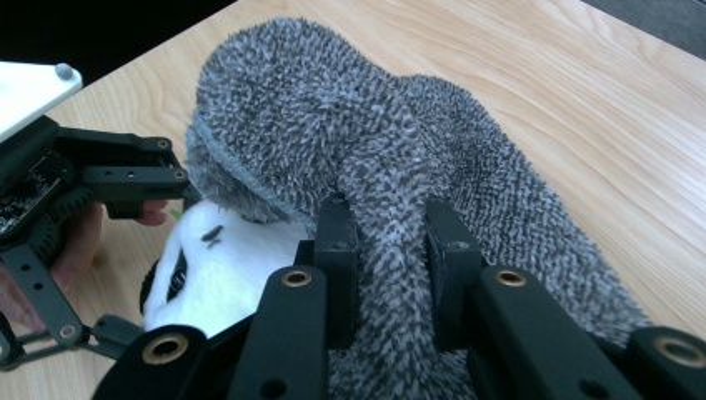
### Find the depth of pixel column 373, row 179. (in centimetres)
The camera is 9.3 centimetres from pixel column 373, row 179.

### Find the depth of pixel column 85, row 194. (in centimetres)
Roughly 17.9 centimetres.

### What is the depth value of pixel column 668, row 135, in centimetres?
I'd say 24.7 centimetres.

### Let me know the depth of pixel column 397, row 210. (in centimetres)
The depth is 8.9 centimetres.

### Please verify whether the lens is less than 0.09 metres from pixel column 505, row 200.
No

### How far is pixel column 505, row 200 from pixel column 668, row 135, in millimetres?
Approximately 213 millimetres.

